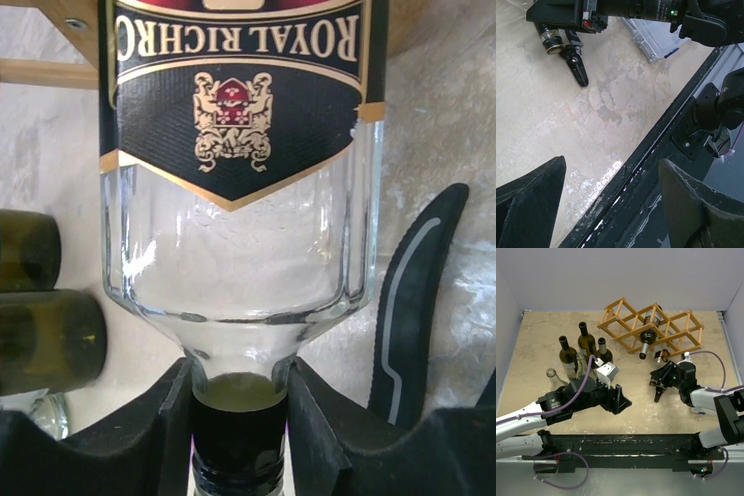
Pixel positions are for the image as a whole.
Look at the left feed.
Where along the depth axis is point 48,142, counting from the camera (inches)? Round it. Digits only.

16

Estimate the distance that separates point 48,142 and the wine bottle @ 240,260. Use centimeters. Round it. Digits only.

38

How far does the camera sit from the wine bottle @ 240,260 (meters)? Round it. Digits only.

0.09

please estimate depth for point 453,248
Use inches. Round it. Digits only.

6

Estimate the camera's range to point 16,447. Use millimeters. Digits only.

32

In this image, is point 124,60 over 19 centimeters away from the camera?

no

